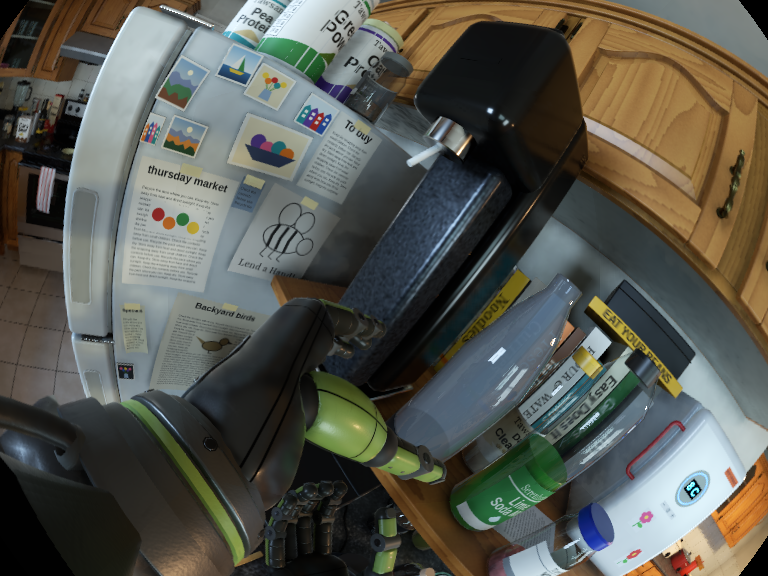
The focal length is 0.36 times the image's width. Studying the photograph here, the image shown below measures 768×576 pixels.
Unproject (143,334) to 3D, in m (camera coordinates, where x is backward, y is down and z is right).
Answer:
(-0.361, 0.085, -0.437)

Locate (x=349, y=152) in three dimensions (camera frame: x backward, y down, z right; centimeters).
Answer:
(-40.2, -21.7, -5.5)

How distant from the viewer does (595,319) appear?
412 mm

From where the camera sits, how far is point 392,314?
26.9 cm

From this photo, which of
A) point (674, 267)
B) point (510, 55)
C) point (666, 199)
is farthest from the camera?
point (674, 267)

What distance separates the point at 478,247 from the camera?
0.886ft

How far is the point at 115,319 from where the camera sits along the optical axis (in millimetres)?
310

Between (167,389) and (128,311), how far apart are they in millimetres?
258

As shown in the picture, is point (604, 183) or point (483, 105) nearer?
point (483, 105)

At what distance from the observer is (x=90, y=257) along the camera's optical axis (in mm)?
233

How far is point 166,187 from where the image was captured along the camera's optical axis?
26.8 centimetres

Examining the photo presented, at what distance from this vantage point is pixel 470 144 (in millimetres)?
194

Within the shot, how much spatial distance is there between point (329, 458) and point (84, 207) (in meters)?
0.527

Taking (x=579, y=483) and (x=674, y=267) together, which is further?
(x=579, y=483)

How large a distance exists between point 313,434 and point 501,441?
312 mm

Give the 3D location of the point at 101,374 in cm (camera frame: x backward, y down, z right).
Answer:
(-33.1, 17.8, -58.1)

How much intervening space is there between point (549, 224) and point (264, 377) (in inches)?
28.16

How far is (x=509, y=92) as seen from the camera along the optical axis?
146 mm

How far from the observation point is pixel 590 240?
19.76 inches

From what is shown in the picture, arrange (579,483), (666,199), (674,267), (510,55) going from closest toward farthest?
(510,55) < (666,199) < (674,267) < (579,483)

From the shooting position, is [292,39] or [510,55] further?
[292,39]

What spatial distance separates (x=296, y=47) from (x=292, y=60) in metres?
0.020

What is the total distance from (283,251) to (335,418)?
41.3 centimetres
